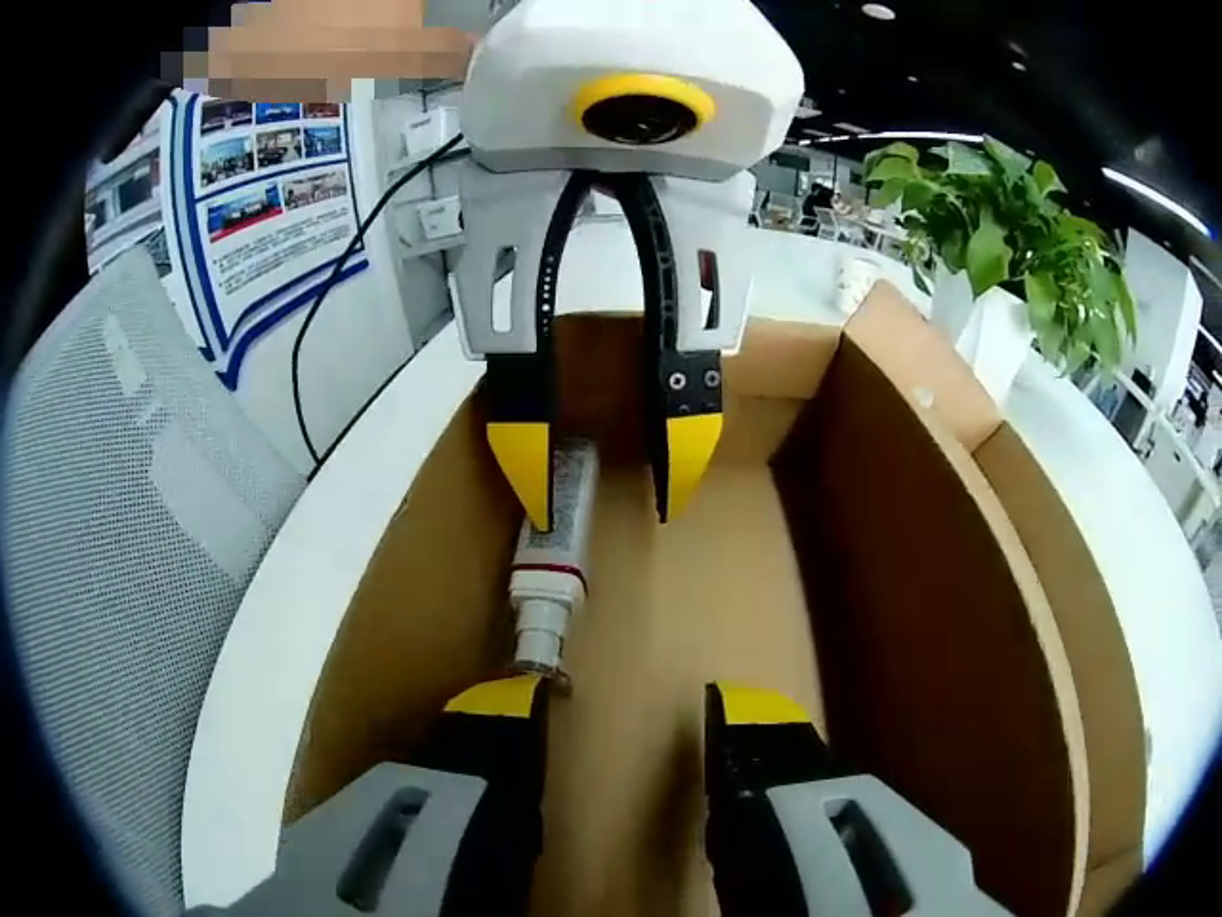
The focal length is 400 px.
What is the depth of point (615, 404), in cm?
20.5
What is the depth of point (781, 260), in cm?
70.6
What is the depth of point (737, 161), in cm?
7.9
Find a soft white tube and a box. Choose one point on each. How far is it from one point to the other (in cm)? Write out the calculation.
Soft white tube: pixel (548, 562), depth ≈ 15.0 cm
Box: pixel (875, 558), depth ≈ 13.4 cm
Gap across the image ≈ 12.6 cm
Depth gap = 15.0 − 13.4 = 1.6 cm
Distance = √(gap across the image² + depth gap²) = √(12.6² + 1.6²) = 12.7 cm
